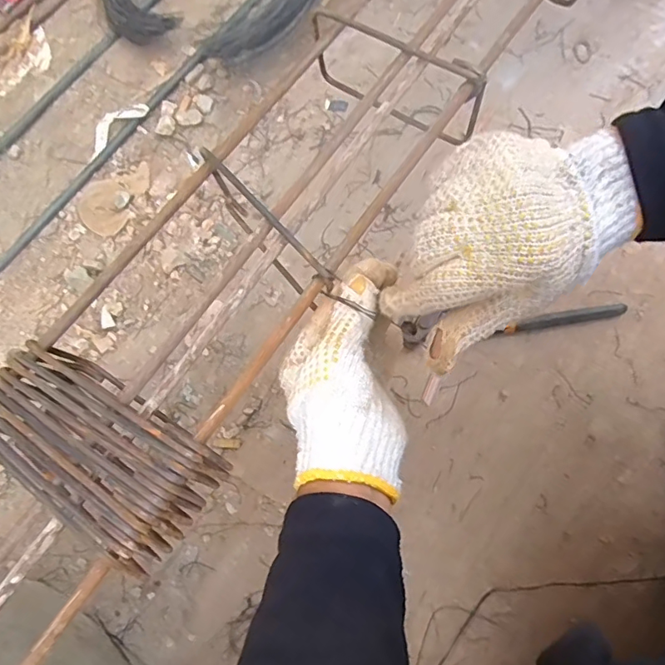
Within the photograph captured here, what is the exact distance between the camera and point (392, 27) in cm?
69.7

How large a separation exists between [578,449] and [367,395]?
30.0 cm

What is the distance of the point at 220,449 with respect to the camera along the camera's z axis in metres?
0.498

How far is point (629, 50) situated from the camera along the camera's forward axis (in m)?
0.647

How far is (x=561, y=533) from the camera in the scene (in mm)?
458

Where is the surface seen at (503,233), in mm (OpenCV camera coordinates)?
(81, -45, 248)

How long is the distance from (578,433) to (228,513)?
34.5 centimetres

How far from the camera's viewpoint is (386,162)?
0.623m

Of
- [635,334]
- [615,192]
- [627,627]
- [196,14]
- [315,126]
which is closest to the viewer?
[615,192]

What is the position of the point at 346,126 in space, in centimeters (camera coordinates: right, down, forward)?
(1.1, -14.2, 38.1)

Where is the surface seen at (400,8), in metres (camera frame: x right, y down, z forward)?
(0.090, -0.414, 0.716)

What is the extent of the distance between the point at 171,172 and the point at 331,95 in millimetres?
218

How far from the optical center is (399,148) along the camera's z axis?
2.059ft

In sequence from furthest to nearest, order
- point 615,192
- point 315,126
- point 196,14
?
point 196,14 → point 315,126 → point 615,192

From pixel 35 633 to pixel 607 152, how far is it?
49.0cm

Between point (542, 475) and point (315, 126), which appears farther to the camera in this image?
point (315, 126)

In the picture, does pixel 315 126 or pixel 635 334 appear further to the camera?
pixel 315 126

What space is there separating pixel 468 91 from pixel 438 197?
0.513 feet

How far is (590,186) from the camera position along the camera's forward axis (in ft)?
0.888

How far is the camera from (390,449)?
11.48 inches

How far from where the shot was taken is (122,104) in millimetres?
677

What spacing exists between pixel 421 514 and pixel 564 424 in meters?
0.166
